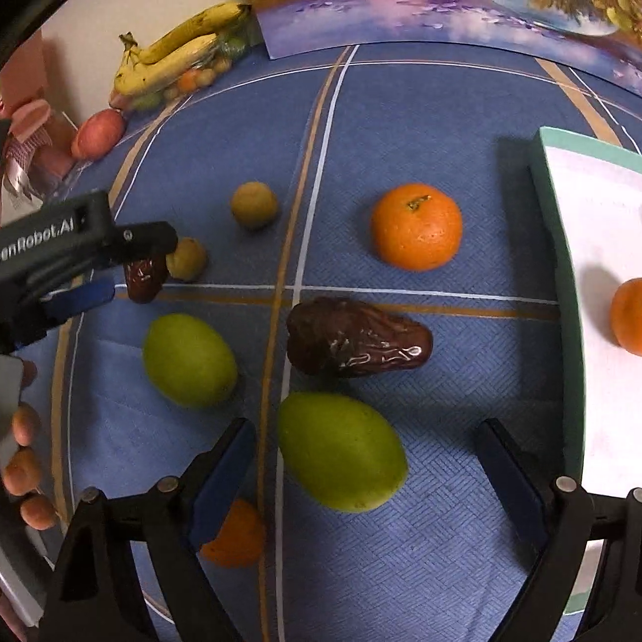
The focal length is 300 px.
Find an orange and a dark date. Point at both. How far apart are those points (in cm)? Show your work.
Orange: at (415, 221), depth ≈ 10.8 cm
Dark date: at (336, 335), depth ≈ 10.4 cm
Offset in the image plane ≈ 5.2 cm
Depth offset = 10.8 - 10.4 = 0.4 cm
Distance = √(offset in the image plane² + depth offset²) = √(5.2² + 0.4²) = 5.2 cm
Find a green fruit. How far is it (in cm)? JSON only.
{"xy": [344, 453], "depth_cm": 9.0}
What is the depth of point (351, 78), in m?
0.178
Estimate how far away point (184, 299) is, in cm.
15.0
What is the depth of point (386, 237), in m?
0.114
